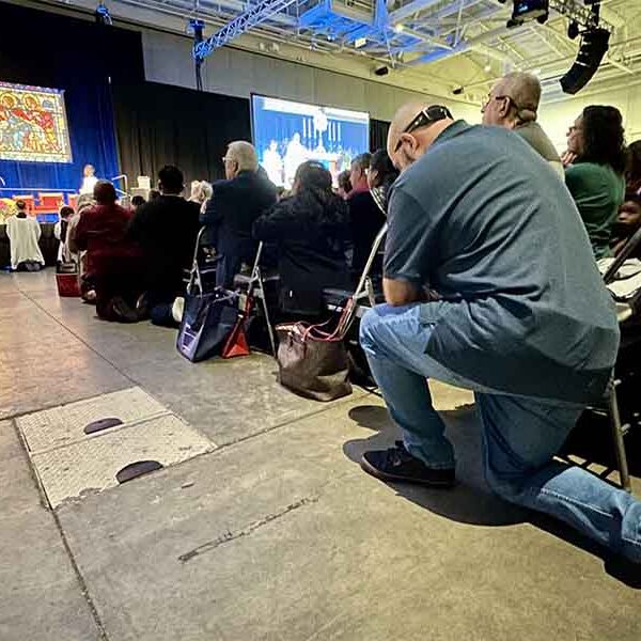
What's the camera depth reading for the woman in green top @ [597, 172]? 269 cm.
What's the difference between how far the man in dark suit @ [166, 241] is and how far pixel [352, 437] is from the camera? 207 cm.
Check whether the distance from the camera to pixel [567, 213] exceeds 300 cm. No.
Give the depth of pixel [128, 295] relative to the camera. 499 cm.
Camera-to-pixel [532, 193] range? 201 cm.
